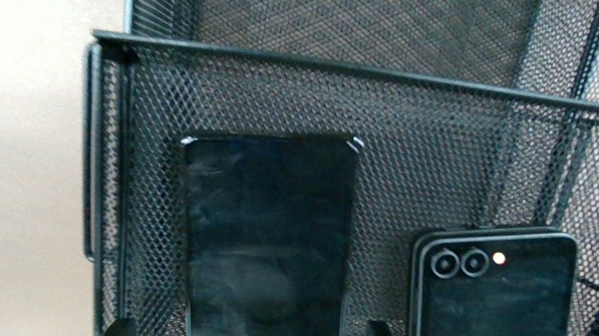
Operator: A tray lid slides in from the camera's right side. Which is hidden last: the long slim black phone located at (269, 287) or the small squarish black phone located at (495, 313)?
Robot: the long slim black phone
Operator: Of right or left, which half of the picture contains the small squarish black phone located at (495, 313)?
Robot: right
